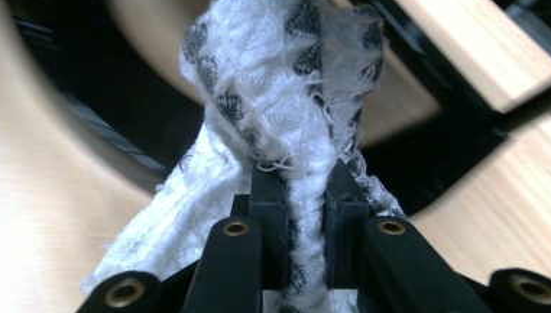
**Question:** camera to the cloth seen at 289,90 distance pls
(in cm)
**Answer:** 7.9 cm

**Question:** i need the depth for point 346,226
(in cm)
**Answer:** 7.4 cm

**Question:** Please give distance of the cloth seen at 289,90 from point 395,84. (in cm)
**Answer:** 14.5 cm

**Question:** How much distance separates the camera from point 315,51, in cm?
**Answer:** 8.0 cm

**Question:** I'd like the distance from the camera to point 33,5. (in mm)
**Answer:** 128 mm

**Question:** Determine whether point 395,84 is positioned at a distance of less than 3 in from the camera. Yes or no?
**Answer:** no

